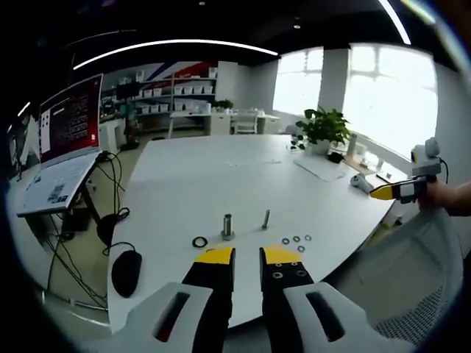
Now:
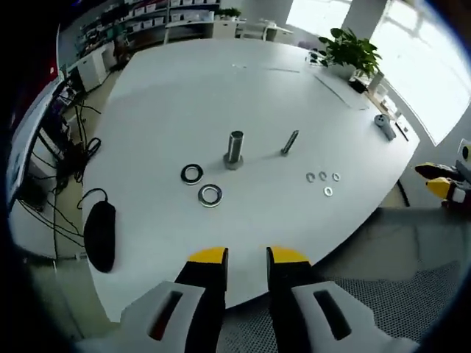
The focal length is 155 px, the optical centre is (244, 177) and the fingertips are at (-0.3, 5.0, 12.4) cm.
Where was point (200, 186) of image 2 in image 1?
[205, 250]
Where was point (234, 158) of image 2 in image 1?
[228, 233]
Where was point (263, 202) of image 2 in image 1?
[250, 259]
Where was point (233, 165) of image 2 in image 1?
[228, 237]
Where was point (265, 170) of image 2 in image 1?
[250, 239]
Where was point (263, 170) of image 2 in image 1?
[248, 240]
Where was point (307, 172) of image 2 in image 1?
[283, 238]
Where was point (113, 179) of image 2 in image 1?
[140, 239]
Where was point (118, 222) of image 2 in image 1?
[142, 266]
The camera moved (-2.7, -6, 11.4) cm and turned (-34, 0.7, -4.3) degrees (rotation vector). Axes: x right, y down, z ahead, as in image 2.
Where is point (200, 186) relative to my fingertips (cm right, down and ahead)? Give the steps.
Match in image 1: (205, 250)
Lens distortion: too large to triangulate
Depth by eye ≈ 22.8 cm
Right of the camera ≈ -6.7 cm
Down from the camera ≈ 1.3 cm
From the fingertips = (right, down, depth) − fingertips = (-6.7, 1.3, 22.8) − (-0.3, 5.0, 12.4) = (-6.4, -3.7, 10.4) cm
Would closing now pinch that exact spot? no
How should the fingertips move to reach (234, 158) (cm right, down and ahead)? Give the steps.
Match in image 1: (228, 233)
Lens distortion: too large to triangulate
Depth by eye ≈ 23.6 cm
Right of the camera = (x − centre x) × depth ÷ focal length = (234 − 244) × 23.6 ÷ 155 = -1.5 cm
Down from the camera = (y − centre y) × depth ÷ focal length = (158 − 177) × 23.6 ÷ 155 = -2.9 cm
From the fingertips = (right, down, depth) − fingertips = (-1.5, -2.9, 23.6) − (-0.3, 5.0, 12.4) = (-1.2, -7.9, 11.2) cm
Would closing now pinch that exact spot? no
